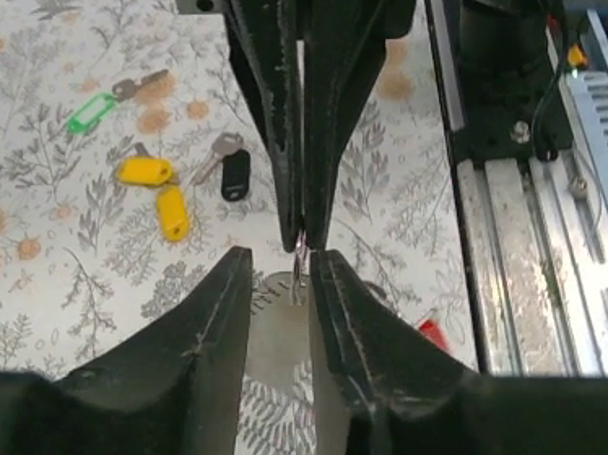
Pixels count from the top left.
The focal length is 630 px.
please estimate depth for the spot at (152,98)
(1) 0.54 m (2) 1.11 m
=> (1) 0.54 m
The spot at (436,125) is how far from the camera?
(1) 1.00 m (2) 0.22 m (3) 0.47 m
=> (3) 0.47 m
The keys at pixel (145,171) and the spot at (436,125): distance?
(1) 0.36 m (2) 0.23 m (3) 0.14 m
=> (2) 0.23 m
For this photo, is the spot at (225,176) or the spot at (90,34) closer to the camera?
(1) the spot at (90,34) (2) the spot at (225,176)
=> (2) the spot at (225,176)
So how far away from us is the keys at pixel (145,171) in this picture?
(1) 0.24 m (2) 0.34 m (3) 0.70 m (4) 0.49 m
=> (4) 0.49 m
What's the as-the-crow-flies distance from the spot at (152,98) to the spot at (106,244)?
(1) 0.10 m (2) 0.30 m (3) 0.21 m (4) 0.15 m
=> (4) 0.15 m
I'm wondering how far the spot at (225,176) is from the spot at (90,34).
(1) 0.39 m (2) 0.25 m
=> (2) 0.25 m
